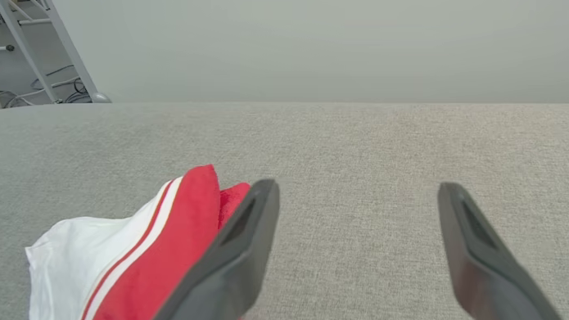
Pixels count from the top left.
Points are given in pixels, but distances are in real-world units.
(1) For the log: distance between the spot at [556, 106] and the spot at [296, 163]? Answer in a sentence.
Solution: Between the spot at [556, 106] and the spot at [296, 163], the distance is 29.1 cm.
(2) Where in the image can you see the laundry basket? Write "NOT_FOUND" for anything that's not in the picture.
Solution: NOT_FOUND
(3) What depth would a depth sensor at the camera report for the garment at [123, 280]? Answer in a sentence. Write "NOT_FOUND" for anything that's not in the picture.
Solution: The z-distance from the camera to the garment at [123, 280] is 23.6 cm.
